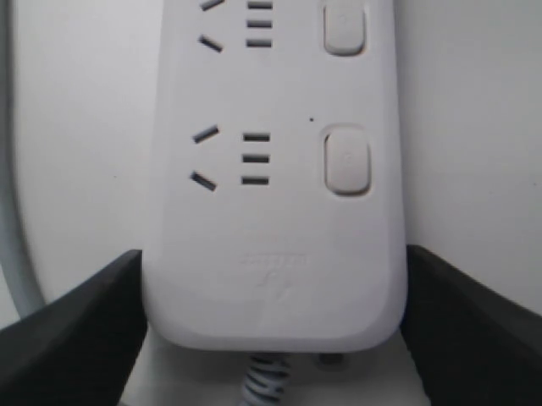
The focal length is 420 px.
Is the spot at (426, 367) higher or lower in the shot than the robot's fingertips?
lower

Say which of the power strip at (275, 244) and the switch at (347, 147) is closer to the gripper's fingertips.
the power strip

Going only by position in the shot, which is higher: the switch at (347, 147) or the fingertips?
the switch at (347, 147)

